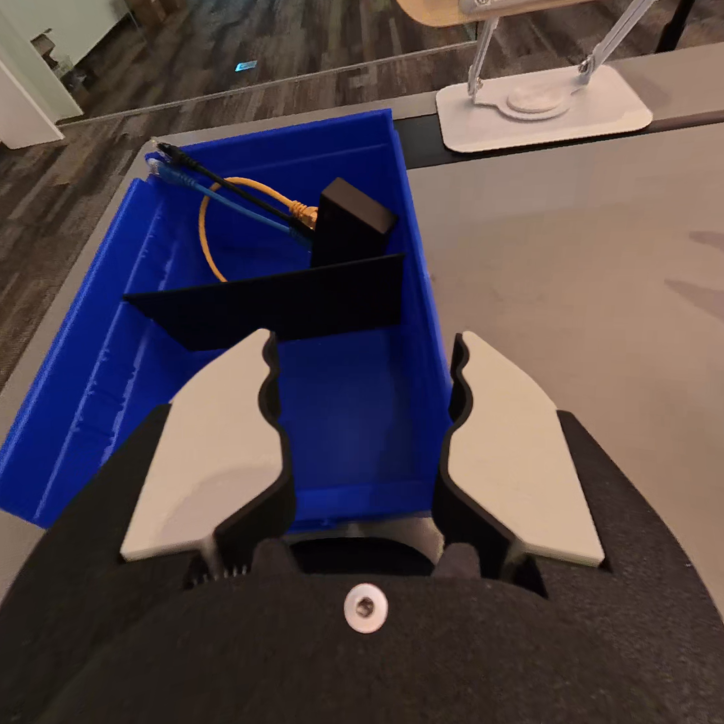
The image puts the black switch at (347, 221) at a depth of 25.1 centimeters.
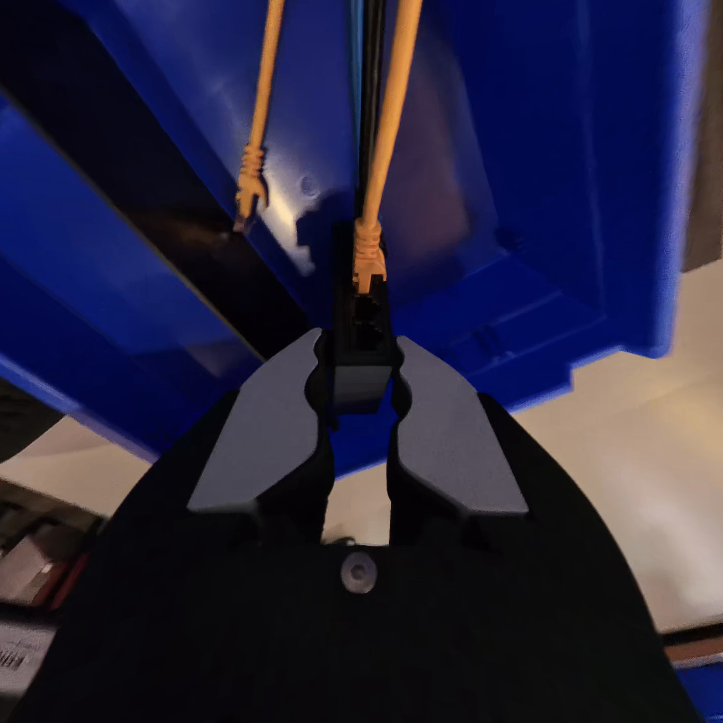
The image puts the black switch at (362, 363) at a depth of 11.4 centimeters.
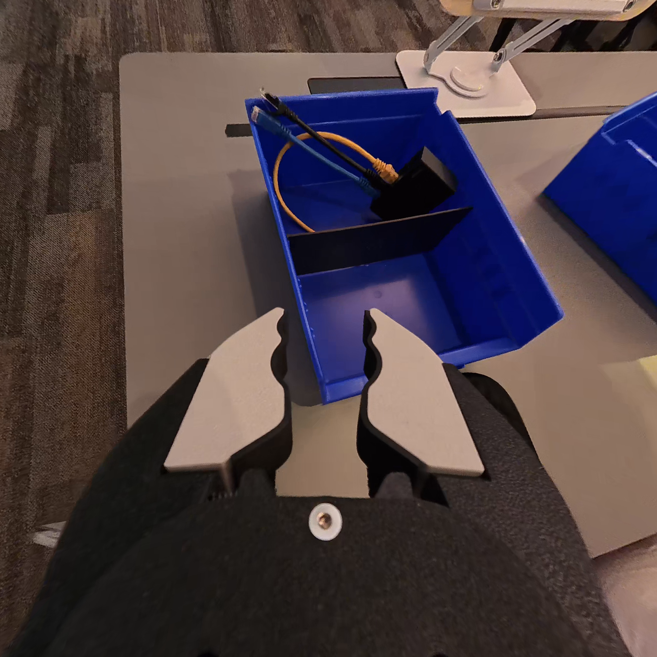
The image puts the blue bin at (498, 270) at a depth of 27.5 centimeters.
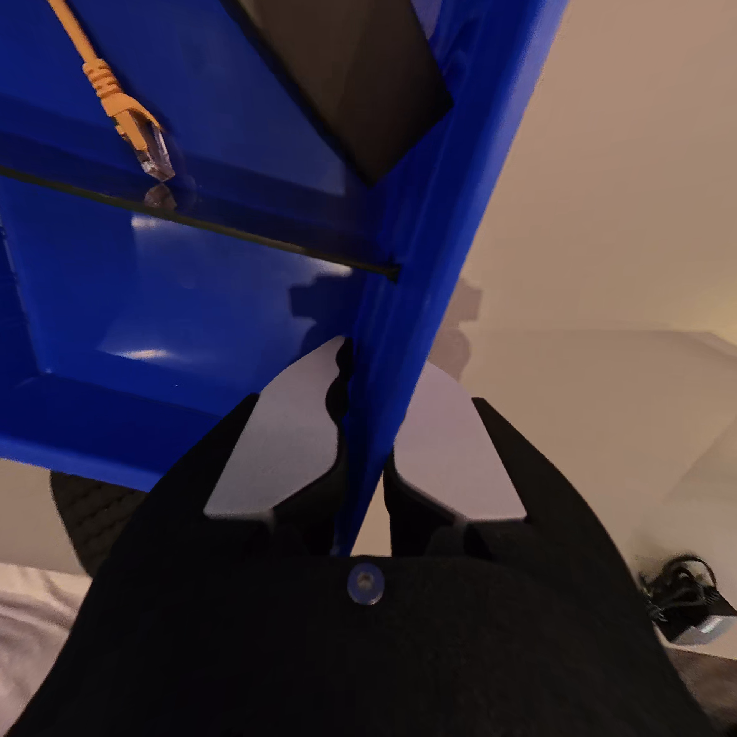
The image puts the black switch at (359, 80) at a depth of 6.6 centimeters.
